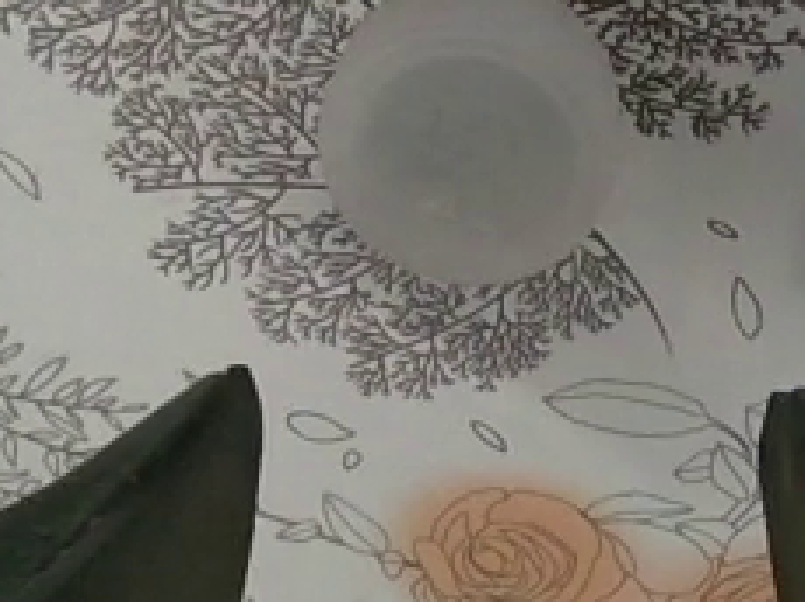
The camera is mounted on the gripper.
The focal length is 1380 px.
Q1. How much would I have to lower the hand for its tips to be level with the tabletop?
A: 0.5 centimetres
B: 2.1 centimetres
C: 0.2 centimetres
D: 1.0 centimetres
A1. B

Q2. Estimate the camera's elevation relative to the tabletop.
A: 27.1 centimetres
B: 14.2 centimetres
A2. B

